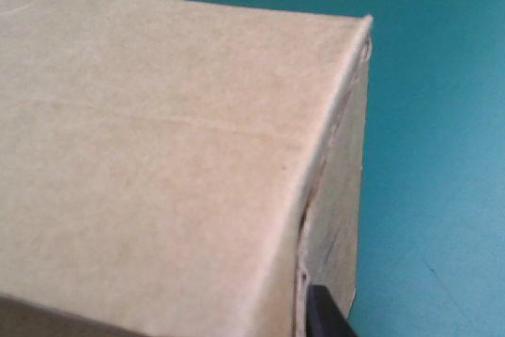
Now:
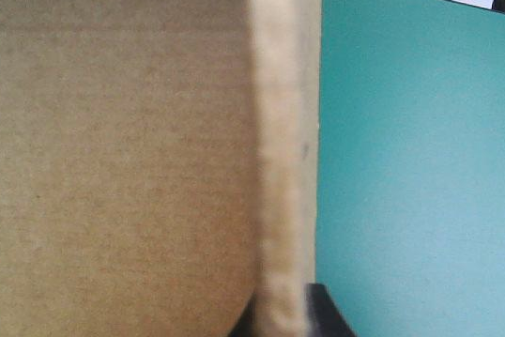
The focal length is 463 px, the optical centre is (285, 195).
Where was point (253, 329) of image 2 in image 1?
on the gripper
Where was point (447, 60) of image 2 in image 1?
out of view
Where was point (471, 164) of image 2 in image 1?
out of view
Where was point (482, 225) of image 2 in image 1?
out of view
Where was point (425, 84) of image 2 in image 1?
out of view
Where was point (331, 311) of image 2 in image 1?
on the gripper
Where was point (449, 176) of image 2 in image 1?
out of view
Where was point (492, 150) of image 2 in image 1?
out of view
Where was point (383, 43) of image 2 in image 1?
out of view
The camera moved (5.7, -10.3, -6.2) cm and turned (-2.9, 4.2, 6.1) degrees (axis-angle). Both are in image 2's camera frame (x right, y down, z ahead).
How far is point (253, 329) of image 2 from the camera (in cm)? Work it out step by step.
In image 1: it moves with the camera, so can't triangulate
Depth ≈ 9.4 cm
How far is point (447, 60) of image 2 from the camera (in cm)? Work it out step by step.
In image 1: out of view, so can't triangulate
Depth ≈ 40.7 cm
